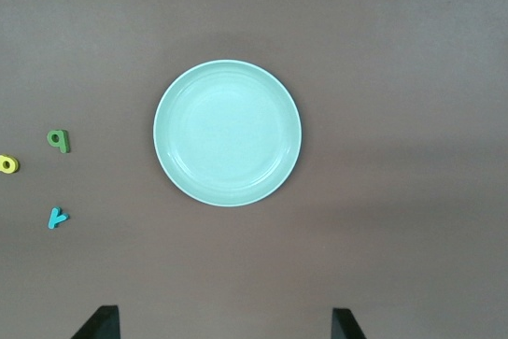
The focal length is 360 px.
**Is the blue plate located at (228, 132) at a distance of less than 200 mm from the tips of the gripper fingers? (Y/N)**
N

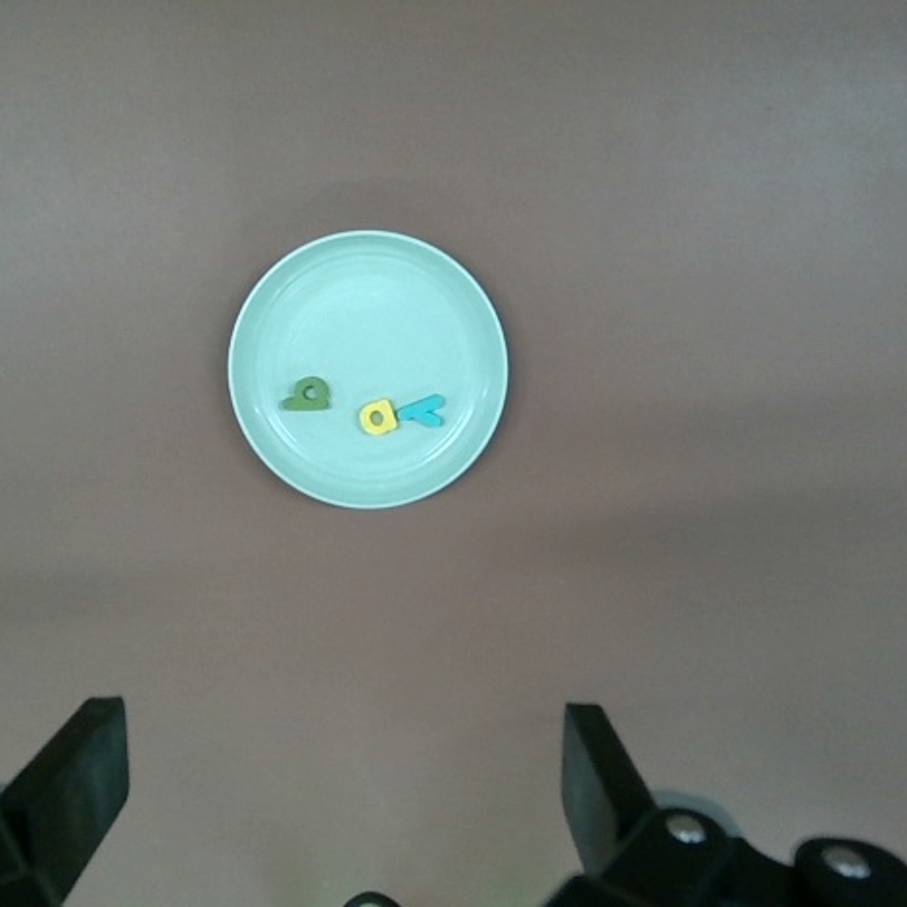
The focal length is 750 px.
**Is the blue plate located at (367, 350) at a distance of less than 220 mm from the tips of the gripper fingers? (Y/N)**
N

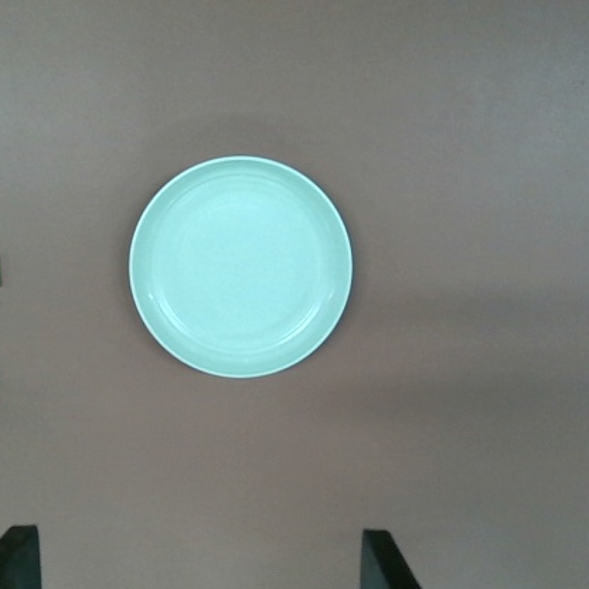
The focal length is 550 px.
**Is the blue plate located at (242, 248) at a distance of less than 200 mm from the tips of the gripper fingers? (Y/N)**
N

